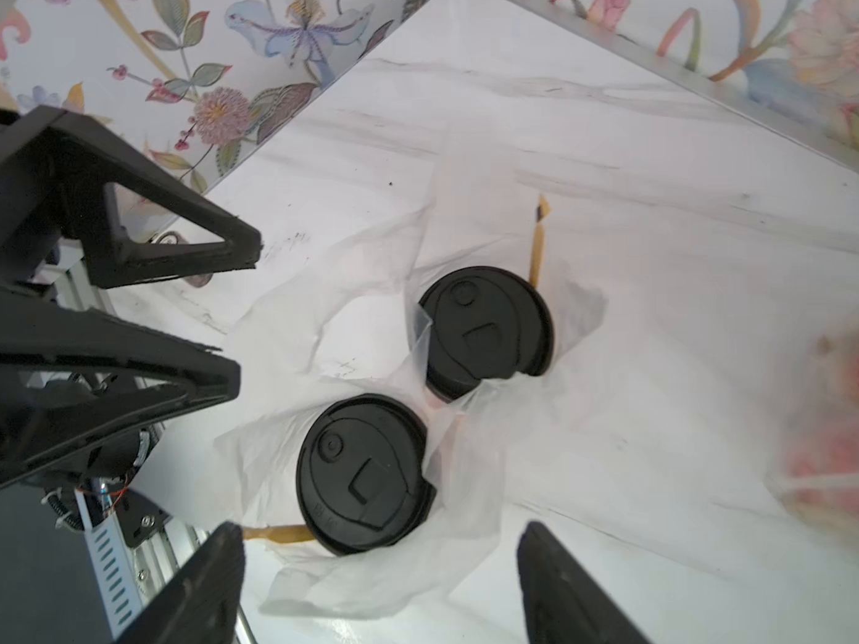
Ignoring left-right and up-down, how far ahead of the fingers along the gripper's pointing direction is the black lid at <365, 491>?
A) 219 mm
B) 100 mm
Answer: B)
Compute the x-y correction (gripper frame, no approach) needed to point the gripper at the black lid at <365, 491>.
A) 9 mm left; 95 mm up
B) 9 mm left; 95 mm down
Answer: B)
